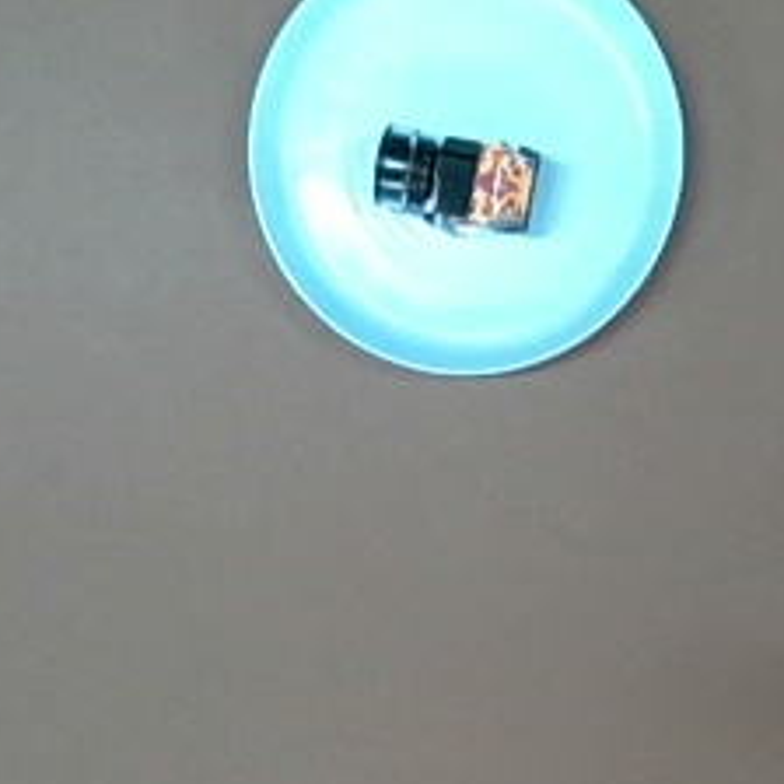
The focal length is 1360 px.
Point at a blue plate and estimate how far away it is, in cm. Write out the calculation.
Pixel: (484, 36)
Edges: (250, 150), (684, 150)
Size in the image = 684 − 250 = 434 px
Real size ≈ 18.5 cm
Depth = focal length × real size ÷ size in the image = 1360 × 18.5 ÷ 434 = 58.0 cm
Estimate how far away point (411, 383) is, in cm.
61.0
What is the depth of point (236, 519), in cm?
62.3
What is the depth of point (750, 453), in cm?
60.8
